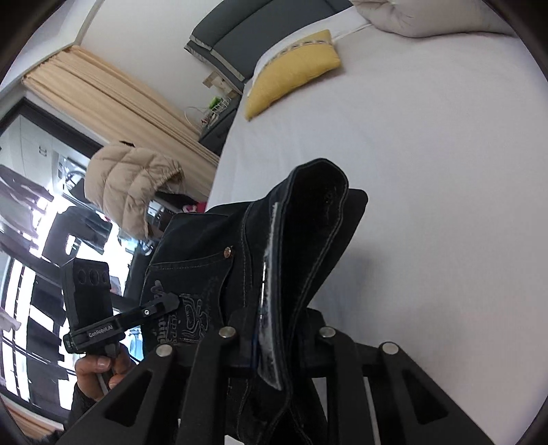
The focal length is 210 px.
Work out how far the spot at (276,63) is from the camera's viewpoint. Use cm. 59.6cm, roughly.
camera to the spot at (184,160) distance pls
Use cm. Estimated at 149.2cm.
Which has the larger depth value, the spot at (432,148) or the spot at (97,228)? That's the spot at (97,228).
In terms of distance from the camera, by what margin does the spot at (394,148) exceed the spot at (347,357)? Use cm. by 20.4cm
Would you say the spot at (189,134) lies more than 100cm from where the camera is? yes
